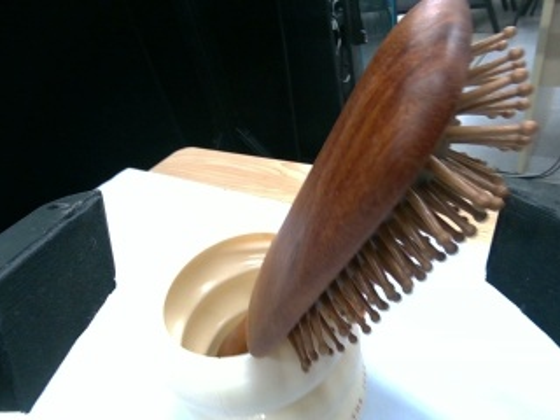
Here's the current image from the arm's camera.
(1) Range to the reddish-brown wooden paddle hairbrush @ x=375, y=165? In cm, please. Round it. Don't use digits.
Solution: Eight centimetres.
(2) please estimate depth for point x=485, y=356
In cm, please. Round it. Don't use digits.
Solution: Twenty-three centimetres.
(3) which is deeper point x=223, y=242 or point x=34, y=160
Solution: Point x=34, y=160.
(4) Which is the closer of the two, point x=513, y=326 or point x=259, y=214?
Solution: Point x=513, y=326.
